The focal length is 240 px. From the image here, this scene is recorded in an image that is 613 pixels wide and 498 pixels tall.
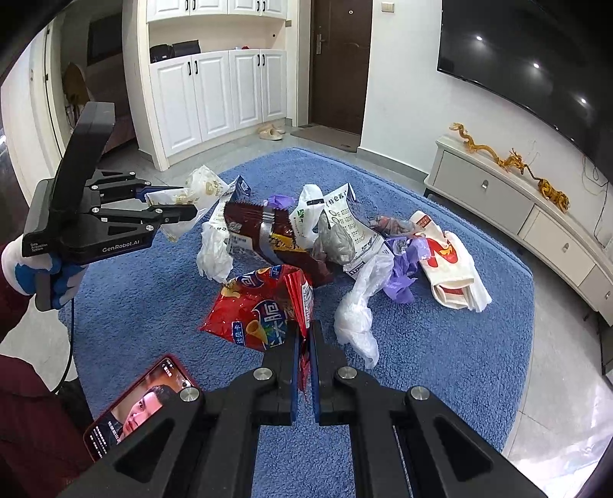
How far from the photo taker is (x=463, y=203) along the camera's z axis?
103.7 cm

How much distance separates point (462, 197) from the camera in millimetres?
1020

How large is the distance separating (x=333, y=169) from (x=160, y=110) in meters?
1.655

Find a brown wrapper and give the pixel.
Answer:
(268, 234)

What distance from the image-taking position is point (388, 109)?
1.233 m

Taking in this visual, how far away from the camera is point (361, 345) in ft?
0.588

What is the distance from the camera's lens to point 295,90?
1.933m

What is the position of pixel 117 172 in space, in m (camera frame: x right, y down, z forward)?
(-0.197, -0.100, 0.178)

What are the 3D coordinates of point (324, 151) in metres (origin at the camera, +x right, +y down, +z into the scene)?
(0.175, -0.920, 1.719)

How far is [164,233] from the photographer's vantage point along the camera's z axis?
21.7cm

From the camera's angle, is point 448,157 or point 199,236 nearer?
point 199,236

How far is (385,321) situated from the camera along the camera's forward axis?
22.0 centimetres

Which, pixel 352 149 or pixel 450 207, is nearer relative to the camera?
pixel 450 207

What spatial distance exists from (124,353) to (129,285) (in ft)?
0.314

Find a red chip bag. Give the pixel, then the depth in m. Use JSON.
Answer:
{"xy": [260, 306], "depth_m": 0.135}

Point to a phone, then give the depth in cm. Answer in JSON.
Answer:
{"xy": [140, 406], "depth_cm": 13.9}

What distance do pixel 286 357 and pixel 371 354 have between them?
0.107 m

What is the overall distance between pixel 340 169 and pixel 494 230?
128.0 cm

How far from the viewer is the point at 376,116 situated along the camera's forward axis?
1328mm

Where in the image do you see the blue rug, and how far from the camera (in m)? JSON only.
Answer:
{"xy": [441, 356], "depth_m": 0.192}

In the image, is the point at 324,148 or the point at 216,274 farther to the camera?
the point at 324,148
